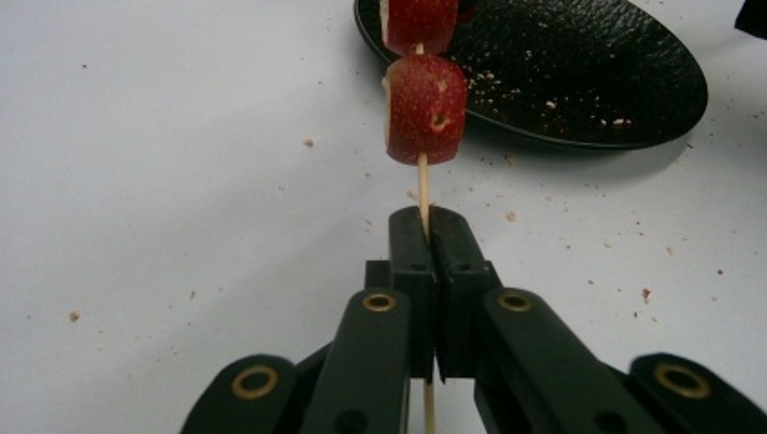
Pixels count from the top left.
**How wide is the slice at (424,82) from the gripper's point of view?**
Roughly 0.7 inches.

